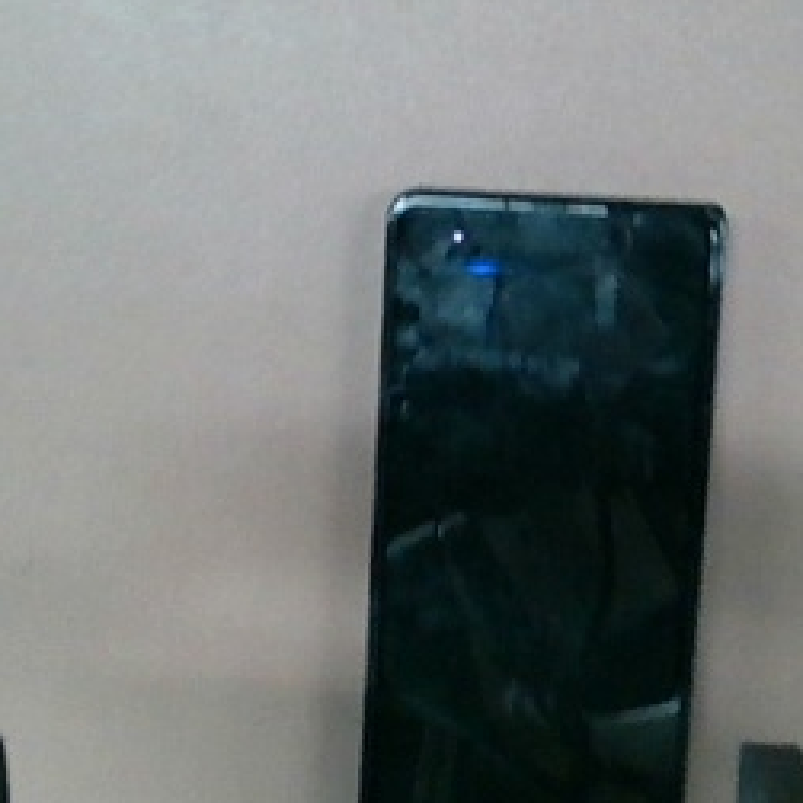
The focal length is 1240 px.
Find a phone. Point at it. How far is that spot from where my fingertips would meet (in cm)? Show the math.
Where the fingertips would meet: pixel (384, 775), depth ≈ 16.4 cm
Phone: pixel (545, 337), depth ≈ 24.9 cm
Forward = object depth - fingertip depth = 24.9 - 16.4 = 8.5 cm
Right of the fingertips ≈ 2.7 cm
Down from the fingertips ≈ -5.7 cm
Straight-line distance = √(forward² + right² + down²) = √(8.5² + 2.7² + (-5.7)²) = 10.6 cm
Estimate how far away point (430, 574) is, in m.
0.255
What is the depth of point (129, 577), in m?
0.274
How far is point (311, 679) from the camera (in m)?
0.276
